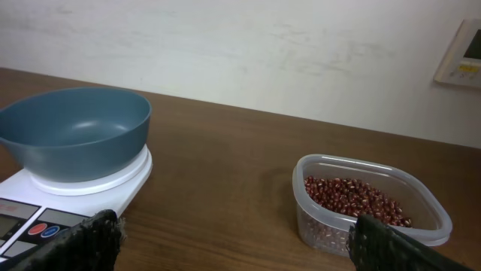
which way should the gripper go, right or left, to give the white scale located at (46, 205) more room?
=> right
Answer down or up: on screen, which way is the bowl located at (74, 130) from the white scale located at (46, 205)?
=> up
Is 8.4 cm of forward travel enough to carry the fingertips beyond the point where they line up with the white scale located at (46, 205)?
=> no
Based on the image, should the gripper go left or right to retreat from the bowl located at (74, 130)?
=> right
